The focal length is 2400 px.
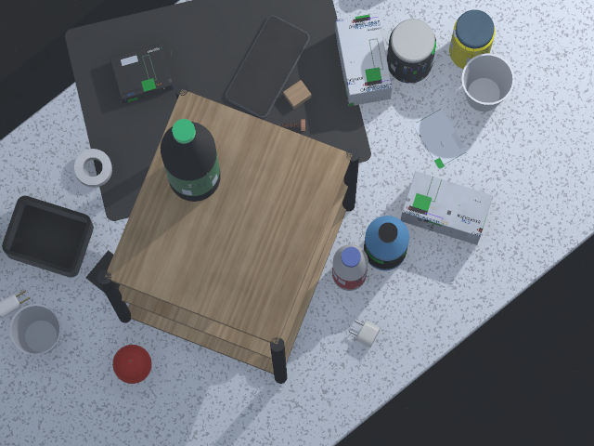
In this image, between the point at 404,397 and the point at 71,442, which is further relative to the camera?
the point at 404,397

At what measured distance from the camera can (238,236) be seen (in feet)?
11.380

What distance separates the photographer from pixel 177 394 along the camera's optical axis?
3.818 m

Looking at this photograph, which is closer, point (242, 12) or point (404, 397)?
point (242, 12)

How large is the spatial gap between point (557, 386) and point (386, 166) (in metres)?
0.995

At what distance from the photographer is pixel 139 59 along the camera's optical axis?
388.8cm

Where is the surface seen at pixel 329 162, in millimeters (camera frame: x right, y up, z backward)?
(46, 88, -3488)

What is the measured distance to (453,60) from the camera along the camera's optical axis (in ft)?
12.802

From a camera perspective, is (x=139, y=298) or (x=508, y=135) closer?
(x=139, y=298)

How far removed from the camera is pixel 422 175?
3.803 m

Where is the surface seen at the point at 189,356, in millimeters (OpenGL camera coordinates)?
(-171, -212, -3829)

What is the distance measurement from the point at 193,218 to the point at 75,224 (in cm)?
44.4

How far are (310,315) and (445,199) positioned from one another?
286 millimetres

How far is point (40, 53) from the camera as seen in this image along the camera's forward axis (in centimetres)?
484.3

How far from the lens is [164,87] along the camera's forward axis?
3.883 metres

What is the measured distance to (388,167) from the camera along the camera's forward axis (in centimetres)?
388.3

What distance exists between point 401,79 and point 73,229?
0.581m
